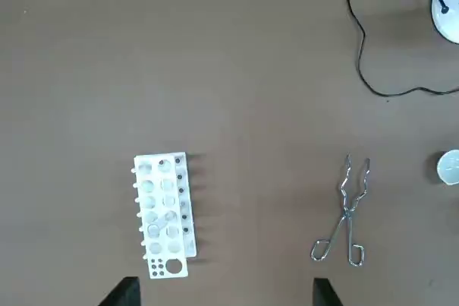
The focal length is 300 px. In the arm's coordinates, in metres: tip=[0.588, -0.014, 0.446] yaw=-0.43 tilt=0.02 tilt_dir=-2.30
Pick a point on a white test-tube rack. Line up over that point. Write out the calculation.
White test-tube rack: pixel (164, 216)
Going straight down, the gripper lands at: (245, 179)
Gap right in the image: about -0.140 m
Gap up in the image: about -0.055 m
Image right, in the arm's axes = (cos(yaw), sin(yaw)) = (cos(-0.43), sin(-0.43)) = (0.909, -0.417)
Image up, in the arm's axes = (-sin(yaw), cos(yaw)) = (0.417, 0.909)
Move = gap right * image right + gap up * image up = -0.140 * (0.909, -0.417) + (-0.055) * (0.417, 0.909) = (-0.150, 0.008) m
New position = tip + move = (0.588, -0.014) + (-0.150, 0.008) = (0.438, -0.006) m
Distance to move = sqrt((-0.150)^2 + 0.008^2) = 0.150 m
Lined up before the move (within 0.02 m)? 0.150 >= 0.02, so no
